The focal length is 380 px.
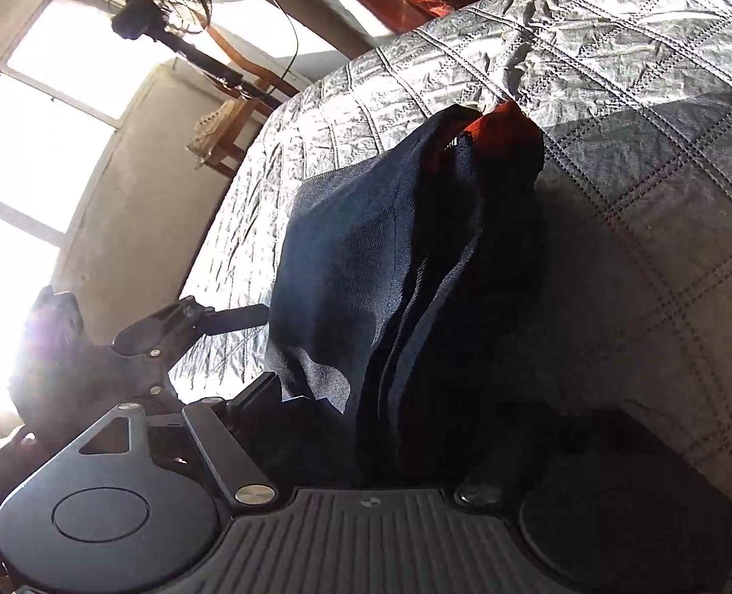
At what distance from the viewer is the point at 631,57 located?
15.2 cm

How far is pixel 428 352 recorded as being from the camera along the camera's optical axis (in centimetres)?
10.4

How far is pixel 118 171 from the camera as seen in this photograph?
190.7 cm

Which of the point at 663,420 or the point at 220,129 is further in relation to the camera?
the point at 220,129

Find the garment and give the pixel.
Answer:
(371, 268)

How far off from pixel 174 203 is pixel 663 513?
2.561 meters

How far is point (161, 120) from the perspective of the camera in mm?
1978

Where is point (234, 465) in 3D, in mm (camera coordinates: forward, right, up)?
(66, -26, -33)

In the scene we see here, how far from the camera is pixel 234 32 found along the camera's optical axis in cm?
106.6

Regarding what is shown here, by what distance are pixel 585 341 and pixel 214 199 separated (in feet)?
8.329

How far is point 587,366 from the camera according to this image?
0.423 feet

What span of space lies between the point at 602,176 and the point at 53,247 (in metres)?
2.595

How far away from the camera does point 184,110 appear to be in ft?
6.689

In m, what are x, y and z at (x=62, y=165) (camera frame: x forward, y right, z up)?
(1.671, -1.847, 0.792)

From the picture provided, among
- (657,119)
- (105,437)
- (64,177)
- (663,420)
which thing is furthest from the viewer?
(64,177)

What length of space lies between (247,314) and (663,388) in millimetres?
263

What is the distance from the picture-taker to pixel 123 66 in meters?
1.732

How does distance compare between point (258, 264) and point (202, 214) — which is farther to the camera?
point (202, 214)
